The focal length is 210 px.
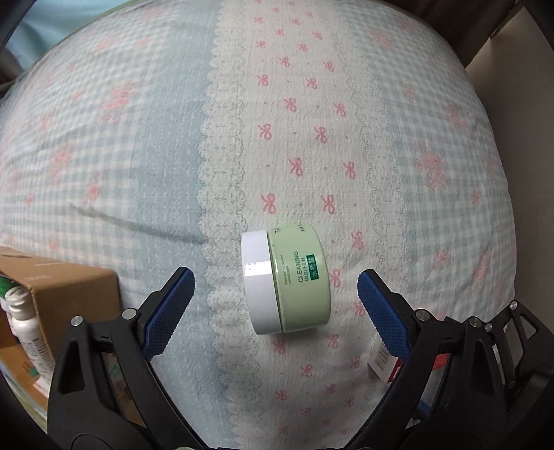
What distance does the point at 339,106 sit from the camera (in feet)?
0.593

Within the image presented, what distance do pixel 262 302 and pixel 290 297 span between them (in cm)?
1.4

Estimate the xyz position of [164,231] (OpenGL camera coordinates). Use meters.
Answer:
(-0.091, -0.016, -0.154)

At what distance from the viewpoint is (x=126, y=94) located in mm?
163

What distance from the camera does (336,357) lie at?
6.01 inches

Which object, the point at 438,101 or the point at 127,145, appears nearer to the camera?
the point at 127,145

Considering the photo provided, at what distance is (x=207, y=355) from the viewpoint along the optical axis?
14.6cm

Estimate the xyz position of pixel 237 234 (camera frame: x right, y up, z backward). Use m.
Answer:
(-0.031, -0.017, -0.159)

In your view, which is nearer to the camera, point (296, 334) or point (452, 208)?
point (296, 334)

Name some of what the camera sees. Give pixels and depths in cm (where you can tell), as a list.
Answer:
- white lid (259, 288): 9.9 cm
- cardboard box (59, 287)

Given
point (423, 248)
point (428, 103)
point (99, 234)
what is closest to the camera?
point (99, 234)

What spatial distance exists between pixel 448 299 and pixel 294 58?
31.3 centimetres

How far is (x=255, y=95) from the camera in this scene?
175 mm

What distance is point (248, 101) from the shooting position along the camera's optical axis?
0.568ft

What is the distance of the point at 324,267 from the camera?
103 mm

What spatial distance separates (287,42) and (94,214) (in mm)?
273

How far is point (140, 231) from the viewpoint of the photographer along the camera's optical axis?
15.2 centimetres

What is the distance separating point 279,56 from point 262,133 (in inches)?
3.95
